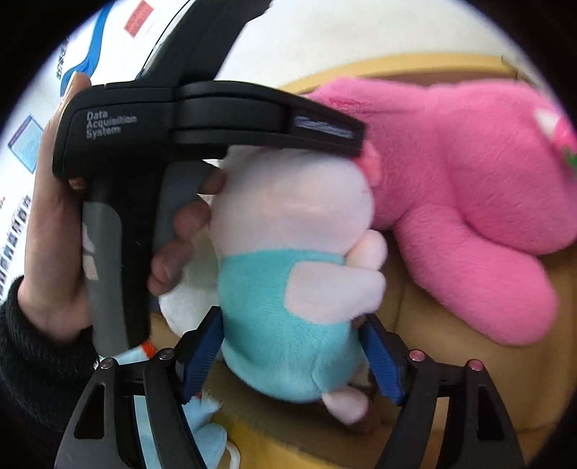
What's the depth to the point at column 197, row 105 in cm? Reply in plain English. The camera is separated from the point at column 197, row 105 by 4.5 cm.
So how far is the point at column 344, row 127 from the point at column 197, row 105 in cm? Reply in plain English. Measured point to point, the point at column 344, row 127 and the point at column 197, row 105 are 5.9 cm apart.
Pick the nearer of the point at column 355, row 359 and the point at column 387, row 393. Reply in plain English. Comparing the point at column 355, row 359 with the point at column 387, row 393, the nearer to the camera is the point at column 387, row 393.
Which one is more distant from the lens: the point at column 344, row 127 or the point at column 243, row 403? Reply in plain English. In this photo, of the point at column 344, row 127 and the point at column 243, row 403, the more distant one is the point at column 243, row 403.
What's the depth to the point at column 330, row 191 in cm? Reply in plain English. Measured from the camera, the point at column 330, row 191 is 9.1 cm away.
